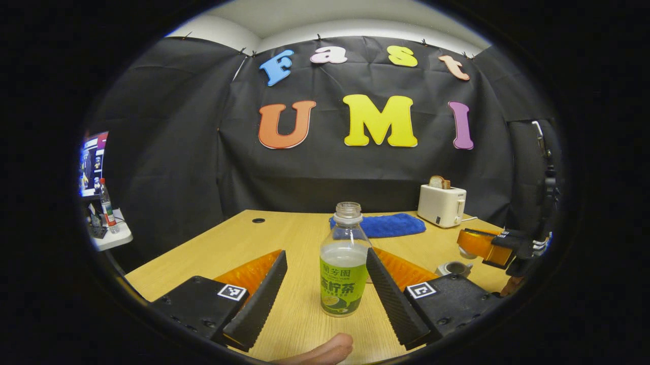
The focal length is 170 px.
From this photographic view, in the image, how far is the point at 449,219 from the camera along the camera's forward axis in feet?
1.389

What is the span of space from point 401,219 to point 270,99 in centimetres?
84.1

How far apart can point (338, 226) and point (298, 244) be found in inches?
11.02

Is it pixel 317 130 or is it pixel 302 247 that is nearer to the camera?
pixel 302 247

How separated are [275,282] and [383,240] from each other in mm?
390

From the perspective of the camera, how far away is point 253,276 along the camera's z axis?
92mm

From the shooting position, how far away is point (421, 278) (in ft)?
0.262

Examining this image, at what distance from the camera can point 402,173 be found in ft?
2.032

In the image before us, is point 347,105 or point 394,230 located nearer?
point 394,230

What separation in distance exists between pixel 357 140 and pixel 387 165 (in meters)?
0.167

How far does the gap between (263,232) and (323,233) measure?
18.4cm

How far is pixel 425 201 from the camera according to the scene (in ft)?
1.808

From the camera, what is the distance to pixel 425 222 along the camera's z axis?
520mm

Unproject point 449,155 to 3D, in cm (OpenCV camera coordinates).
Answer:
(59.0, -15.3, 58.2)

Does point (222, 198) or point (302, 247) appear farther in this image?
point (222, 198)

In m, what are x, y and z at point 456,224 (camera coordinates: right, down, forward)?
(0.481, 0.166, 0.423)

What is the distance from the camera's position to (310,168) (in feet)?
2.131

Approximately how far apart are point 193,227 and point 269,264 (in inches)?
27.81

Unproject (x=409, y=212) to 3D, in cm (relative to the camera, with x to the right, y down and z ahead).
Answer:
(38.3, 14.3, 64.7)

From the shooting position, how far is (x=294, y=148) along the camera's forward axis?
65.5 cm

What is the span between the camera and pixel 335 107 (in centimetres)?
63.1
